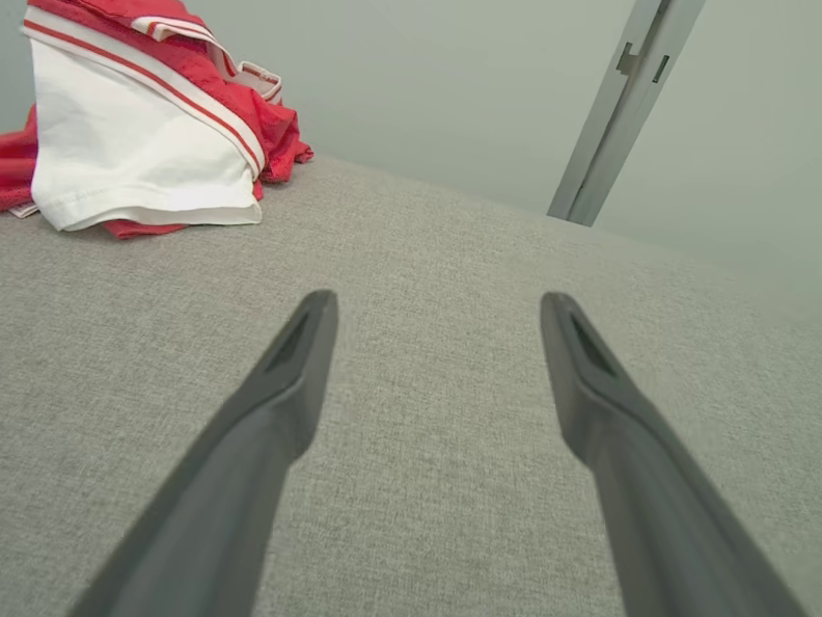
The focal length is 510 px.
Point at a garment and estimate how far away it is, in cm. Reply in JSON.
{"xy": [166, 128], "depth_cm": 30.9}
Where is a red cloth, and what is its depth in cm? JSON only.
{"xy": [119, 11], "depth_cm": 28.2}
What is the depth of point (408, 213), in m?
0.387
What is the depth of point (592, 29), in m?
0.635
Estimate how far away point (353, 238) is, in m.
0.334
